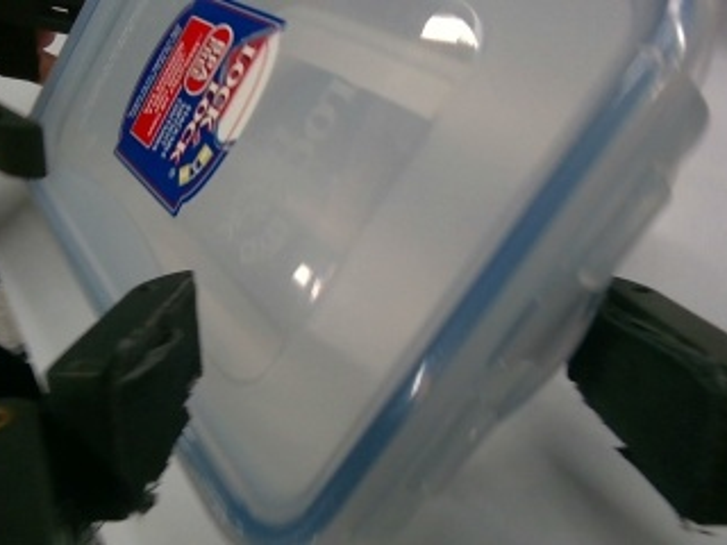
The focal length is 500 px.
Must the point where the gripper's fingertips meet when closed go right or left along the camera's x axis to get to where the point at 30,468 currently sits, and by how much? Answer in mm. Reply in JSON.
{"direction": "left", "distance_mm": 40}

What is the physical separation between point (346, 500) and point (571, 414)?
0.242 feet

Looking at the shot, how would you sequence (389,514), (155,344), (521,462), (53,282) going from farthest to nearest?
1. (53,282)
2. (521,462)
3. (389,514)
4. (155,344)

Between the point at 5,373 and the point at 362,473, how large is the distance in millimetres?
434

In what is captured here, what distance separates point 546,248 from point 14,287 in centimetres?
27.9

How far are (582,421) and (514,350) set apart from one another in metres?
0.06

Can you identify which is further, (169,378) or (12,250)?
(12,250)

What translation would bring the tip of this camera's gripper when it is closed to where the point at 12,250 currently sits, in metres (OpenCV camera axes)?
(-0.205, -0.019, 0.160)

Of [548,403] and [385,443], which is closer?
[385,443]

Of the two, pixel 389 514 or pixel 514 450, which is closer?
pixel 389 514

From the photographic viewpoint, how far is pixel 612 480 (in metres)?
0.13

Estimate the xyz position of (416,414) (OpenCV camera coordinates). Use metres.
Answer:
(0.010, 0.026, 0.091)

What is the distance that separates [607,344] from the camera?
0.08 m

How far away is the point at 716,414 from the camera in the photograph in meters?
0.07

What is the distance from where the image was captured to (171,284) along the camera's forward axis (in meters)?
0.09

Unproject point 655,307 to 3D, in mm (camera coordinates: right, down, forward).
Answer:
(47, 6, 82)

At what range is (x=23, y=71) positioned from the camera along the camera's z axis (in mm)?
230

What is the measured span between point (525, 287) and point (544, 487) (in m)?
0.07

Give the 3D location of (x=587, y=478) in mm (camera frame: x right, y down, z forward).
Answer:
(57, 53, 129)

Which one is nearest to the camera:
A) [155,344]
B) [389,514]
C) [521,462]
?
[155,344]

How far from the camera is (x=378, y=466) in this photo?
92 millimetres

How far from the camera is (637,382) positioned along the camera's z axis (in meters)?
0.08

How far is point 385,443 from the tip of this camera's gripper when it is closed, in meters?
0.03

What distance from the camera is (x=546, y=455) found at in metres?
0.13

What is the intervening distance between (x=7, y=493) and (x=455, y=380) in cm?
6.7

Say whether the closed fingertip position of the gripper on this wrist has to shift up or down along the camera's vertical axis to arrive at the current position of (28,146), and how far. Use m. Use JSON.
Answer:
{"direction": "up", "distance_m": 0.049}

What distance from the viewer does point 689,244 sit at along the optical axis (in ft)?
0.47
